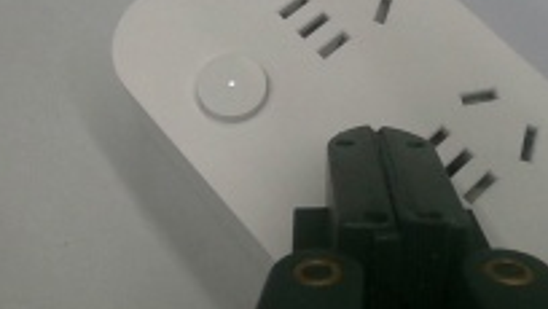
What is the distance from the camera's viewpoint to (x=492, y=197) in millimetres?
111

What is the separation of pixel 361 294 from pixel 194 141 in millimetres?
61

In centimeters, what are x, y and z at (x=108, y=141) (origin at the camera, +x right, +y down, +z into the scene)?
(-4.2, -0.4, 15.2)

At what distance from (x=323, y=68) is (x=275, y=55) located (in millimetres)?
11

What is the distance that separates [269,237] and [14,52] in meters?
0.096

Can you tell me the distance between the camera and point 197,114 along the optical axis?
120 mm

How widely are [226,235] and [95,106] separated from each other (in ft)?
0.162

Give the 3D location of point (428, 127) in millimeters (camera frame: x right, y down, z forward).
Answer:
(31, -5, 116)

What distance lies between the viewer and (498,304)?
0.062 m

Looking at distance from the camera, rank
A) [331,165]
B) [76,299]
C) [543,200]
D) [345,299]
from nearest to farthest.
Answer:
[345,299] → [331,165] → [543,200] → [76,299]

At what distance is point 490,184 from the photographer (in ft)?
0.371

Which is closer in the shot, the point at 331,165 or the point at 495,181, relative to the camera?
the point at 331,165

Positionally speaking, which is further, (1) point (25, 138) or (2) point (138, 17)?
(1) point (25, 138)

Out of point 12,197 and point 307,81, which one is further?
point 12,197

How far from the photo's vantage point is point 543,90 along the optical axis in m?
0.118

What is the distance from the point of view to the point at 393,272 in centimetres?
7.2

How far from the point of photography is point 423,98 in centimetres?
11.9

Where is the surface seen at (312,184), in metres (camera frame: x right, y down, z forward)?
(0.008, 0.006, 0.114)

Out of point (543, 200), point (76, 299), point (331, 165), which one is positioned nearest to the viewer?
point (331, 165)

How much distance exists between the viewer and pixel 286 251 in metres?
0.110

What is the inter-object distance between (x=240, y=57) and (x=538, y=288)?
77 mm

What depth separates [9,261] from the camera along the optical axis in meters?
0.142

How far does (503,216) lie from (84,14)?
12.2 cm
